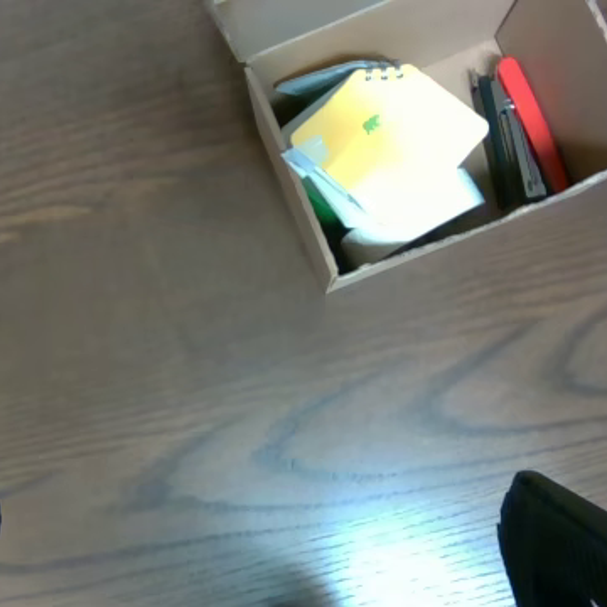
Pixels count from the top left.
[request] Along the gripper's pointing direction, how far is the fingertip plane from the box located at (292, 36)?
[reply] 28.0 centimetres
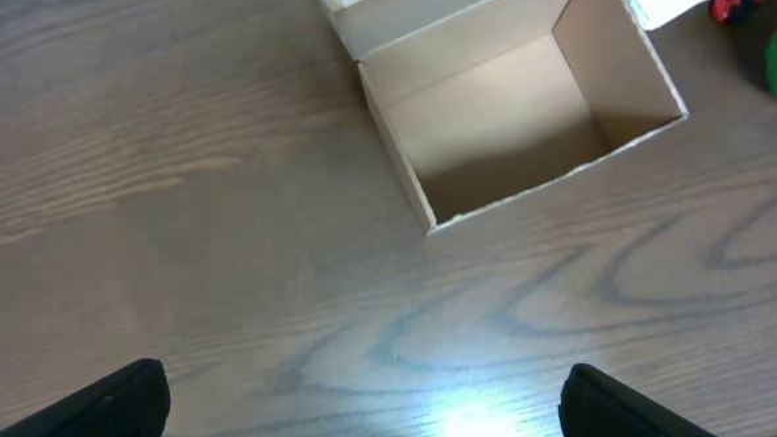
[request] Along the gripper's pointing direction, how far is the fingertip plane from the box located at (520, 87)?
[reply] 35.0 centimetres
